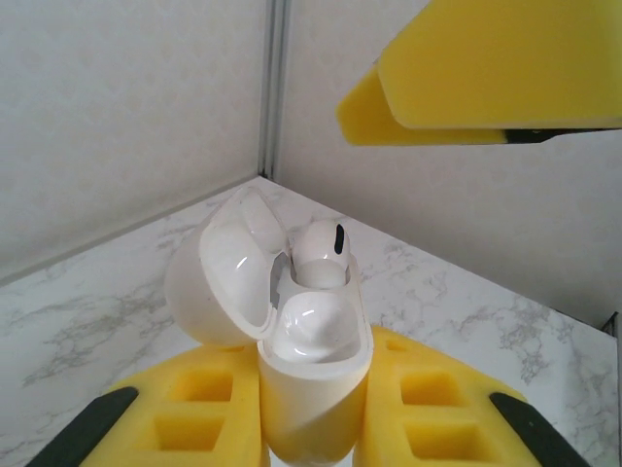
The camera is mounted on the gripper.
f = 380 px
**Question:** Using depth, how far is the lid seen at column 220, row 282 from the spot at pixel column 540, row 212, in mm?
**Answer:** 675

**Question:** Depth reading at the spot at pixel column 175, row 369, in mm?
**Answer:** 71

**Question:** Which is farther from the spot the photo was taken from, the white earbud seen at column 321, row 248 or the white charging case seen at column 313, row 379?
**Answer:** white earbud

**Question:** How far does the spot at pixel column 321, row 283 sit from the white earbud seen at column 321, row 248, in mm?
**Answer:** 9

**Question:** Nearer to camera: the spot at pixel column 126, row 237, or the lid seen at column 220, row 282?
**Answer:** lid seen at column 220, row 282

**Question:** Guess how far the spot at pixel column 54, row 367 is from the lens. I need it in mm.
**Answer:** 406

**Question:** Please verify whether the lens is less than 300 millimeters from the spot at pixel column 507, row 325. True or false?
**Answer:** False

**Question:** Distance of the spot at pixel column 321, row 283 from camera < 40 millimeters? True or false?
**Answer:** False

